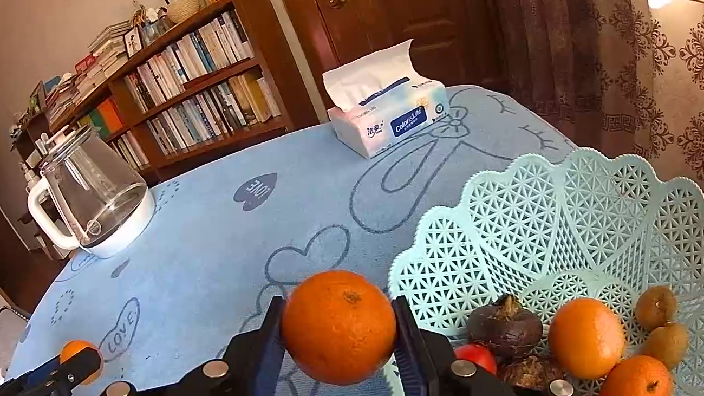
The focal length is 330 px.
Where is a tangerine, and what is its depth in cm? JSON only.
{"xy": [338, 328], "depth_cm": 9.5}
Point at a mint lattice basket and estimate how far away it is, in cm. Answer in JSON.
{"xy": [536, 231], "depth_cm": 19.0}
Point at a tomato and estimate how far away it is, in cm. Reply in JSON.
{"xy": [468, 350], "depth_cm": 13.3}
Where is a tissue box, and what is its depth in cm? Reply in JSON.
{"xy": [401, 111], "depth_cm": 35.6}
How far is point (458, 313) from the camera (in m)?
0.173
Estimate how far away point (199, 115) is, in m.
1.333
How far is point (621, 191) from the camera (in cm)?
15.7
